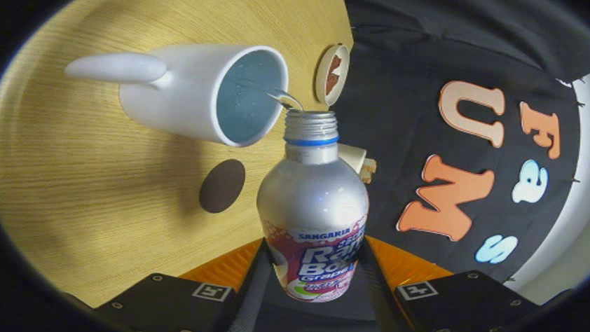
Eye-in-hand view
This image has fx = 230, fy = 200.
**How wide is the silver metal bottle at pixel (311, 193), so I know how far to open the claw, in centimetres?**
Looks like 5.9 cm.

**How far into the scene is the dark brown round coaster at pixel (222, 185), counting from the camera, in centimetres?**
Around 32.2 cm.

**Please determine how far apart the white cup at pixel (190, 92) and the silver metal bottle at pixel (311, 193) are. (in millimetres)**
92 mm or so.

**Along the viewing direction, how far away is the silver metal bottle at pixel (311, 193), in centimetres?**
Around 10.5 cm.

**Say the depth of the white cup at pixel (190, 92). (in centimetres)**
That's 11.1 cm.

